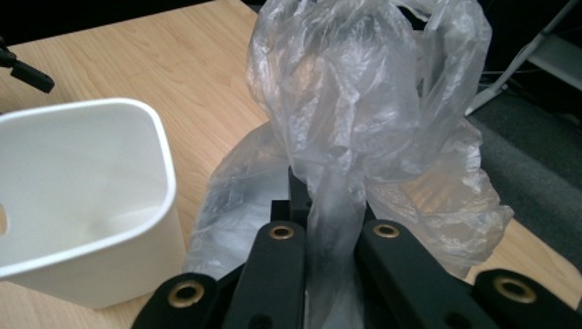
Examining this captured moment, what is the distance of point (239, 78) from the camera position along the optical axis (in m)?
0.52

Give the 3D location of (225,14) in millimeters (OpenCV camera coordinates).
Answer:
(-137, -317, 628)

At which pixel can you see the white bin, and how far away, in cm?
(83, 199), 29.3 cm

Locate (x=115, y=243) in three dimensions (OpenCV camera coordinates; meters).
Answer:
(-0.103, 0.047, 0.176)

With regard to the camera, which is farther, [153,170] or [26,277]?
[153,170]

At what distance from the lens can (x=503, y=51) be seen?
5.902 feet

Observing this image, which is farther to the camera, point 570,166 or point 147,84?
point 570,166

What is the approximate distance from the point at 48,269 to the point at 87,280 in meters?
0.04

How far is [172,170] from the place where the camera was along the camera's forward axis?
0.20 m

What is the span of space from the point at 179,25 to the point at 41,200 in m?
0.44

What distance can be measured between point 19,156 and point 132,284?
0.13 m

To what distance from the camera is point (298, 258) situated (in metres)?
0.06

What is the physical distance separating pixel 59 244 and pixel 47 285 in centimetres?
10.9

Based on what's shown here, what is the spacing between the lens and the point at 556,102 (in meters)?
1.76

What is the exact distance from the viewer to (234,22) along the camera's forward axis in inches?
24.19

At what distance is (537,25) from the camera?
1.62m

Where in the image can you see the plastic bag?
(364, 124)

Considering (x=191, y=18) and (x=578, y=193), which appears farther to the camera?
(x=578, y=193)

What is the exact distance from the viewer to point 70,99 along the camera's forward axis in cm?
43.1
